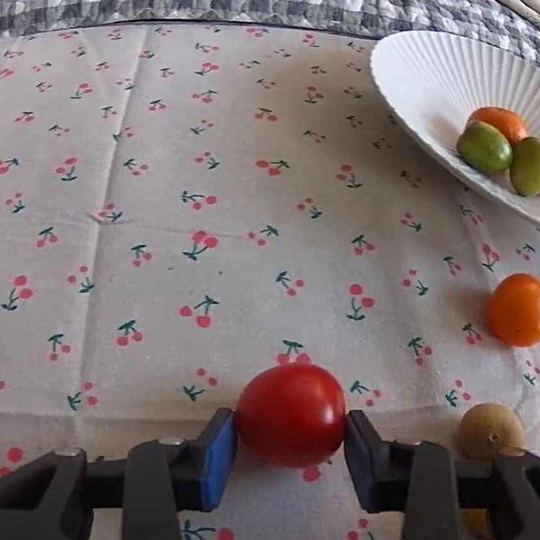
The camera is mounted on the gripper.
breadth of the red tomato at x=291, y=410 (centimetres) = 3
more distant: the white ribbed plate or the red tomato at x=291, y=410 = white ribbed plate
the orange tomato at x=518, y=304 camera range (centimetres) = 20
